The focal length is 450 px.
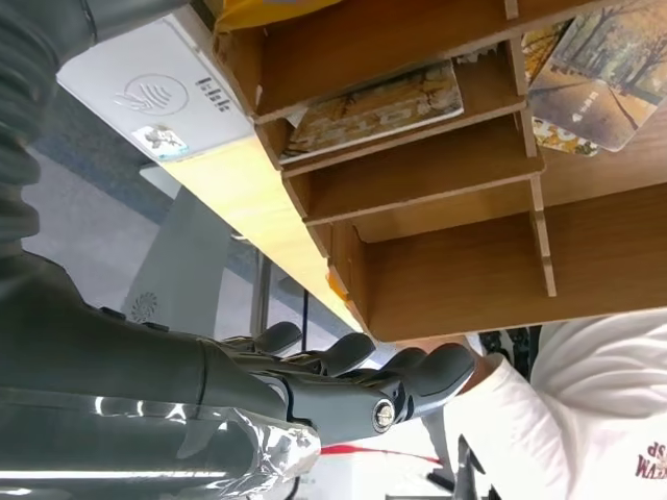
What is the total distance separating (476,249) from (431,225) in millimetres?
28

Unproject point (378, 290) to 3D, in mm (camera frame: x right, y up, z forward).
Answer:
(26, -23, 253)

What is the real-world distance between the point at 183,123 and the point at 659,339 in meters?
0.77

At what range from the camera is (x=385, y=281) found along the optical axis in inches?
9.96

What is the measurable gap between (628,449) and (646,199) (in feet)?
2.09

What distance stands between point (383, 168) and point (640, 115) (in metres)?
0.11

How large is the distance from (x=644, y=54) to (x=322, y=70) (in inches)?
4.97

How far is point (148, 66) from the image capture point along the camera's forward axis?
0.710 feet

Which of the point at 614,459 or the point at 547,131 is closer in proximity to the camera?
the point at 547,131

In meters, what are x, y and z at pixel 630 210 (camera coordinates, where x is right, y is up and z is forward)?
(0.143, 0.019, 0.213)

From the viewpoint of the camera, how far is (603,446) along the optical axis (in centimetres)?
67.6

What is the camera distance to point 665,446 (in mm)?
668

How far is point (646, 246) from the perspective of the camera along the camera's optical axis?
203 millimetres

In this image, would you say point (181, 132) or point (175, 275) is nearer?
point (181, 132)

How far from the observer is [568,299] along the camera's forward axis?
20.8cm

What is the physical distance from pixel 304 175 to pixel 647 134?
0.15m

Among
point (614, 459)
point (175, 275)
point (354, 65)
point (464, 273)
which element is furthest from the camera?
point (175, 275)

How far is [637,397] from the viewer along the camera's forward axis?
68.0cm

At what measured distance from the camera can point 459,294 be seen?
232mm

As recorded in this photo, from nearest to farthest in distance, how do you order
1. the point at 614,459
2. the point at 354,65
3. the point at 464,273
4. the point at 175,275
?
the point at 354,65 → the point at 464,273 → the point at 614,459 → the point at 175,275

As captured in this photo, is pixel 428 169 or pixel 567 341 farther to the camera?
pixel 567 341

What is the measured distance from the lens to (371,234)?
0.26 m

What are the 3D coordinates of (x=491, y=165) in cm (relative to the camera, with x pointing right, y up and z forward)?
(6.1, 3.3, 17.3)
